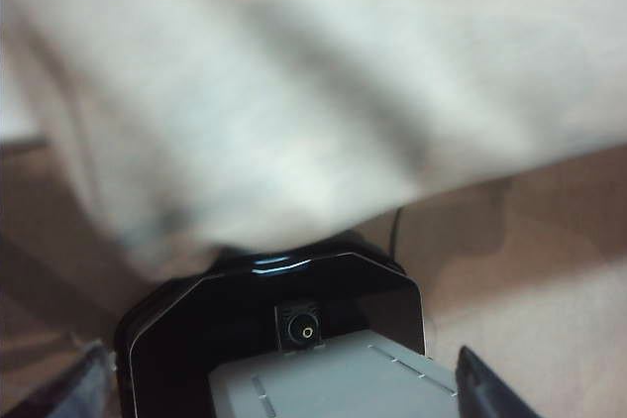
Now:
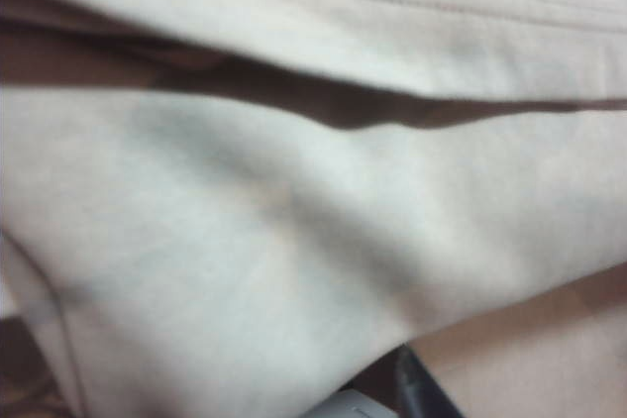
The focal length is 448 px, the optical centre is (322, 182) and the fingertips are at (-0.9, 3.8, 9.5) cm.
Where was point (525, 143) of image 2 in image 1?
[525, 9]
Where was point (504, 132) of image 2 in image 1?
out of view
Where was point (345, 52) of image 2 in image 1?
out of view
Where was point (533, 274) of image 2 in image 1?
[536, 143]
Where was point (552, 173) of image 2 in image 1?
[552, 41]
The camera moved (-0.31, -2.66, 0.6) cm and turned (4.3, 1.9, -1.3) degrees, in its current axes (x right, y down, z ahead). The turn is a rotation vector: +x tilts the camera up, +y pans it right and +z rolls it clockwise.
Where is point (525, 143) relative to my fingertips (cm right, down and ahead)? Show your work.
Same point in image 1: (525, 9)
Lens distortion: small
Corrected for the turn = (525, 9) rotated by (-4.3, -1.9, 1.3) degrees = (506, 53)
Shift in y = 53 − 143 = -90 px
Pixels from centre = 53 − 182 = -129 px
Depth = (focal length × move down − pixels from centre × move ahead) ÷ shift = (448 × (-2.66) − (-129) × 0.6) ÷ (-90) = (-1191.68 − (-77.4)) ÷ (-90) = -1114.28 ÷ (-90) = 12.4 cm
Right of the camera = (x − centre x) × depth ÷ focal length = (525 − 322) × 12.4 ÷ 448 = 5.6 cm
Down from the camera = (y − centre y) × depth ÷ focal length = (143 − 182) × 12.4 ÷ 448 = -1.1 cm
From the fingertips = (right, down, depth) − fingertips = (5.6, -1.1, 12.4) − (-0.9, 3.8, 9.5) = (6.5, -4.9, 2.9) cm
Is that point where the fingertips would close? no
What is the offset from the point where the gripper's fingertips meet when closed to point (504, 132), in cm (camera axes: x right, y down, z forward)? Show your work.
Same point in image 1: out of view, so can't triangulate
Estimated depth ≈ 12.1 cm
Right of the camera = (x − centre x) × depth ÷ focal length = (504 − 322) × 12.1 ÷ 448 = 4.9 cm
Down from the camera = (y − centre y) × depth ÷ focal length = (132 − 182) × 12.1 ÷ 448 = -1.4 cm
From the fingertips = (right, down, depth) − fingertips = (4.9, -1.4, 12.1) − (-0.9, 3.8, 9.5) = (5.8, -5.2, 2.6) cm
Is that point where the fingertips would close? no
